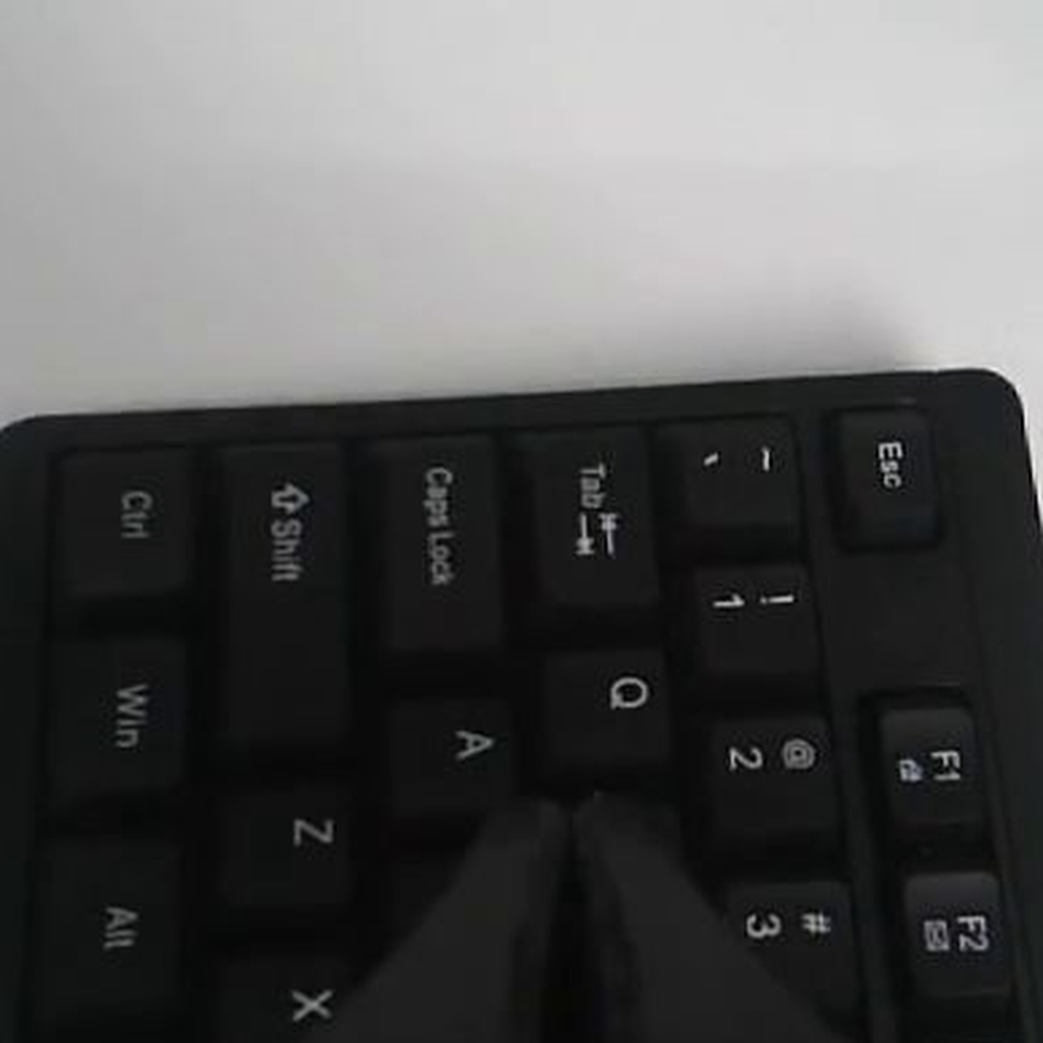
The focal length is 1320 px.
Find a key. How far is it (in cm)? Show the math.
Pixel: (286, 563)
Edge pixels: (285, 448), (288, 749)
Size in pixels = sqrt((288 - 285)**2 + (749 - 448)**2) = 301 px
Actual size ~ 3.8 cm
Depth = focal length * actual size / size in pixels = 1320 * 3.8 / 301 = 16.7 cm
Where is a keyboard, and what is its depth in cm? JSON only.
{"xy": [248, 651], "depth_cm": 15.8}
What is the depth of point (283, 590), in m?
0.160
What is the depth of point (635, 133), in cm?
20.4
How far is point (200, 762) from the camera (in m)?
0.155
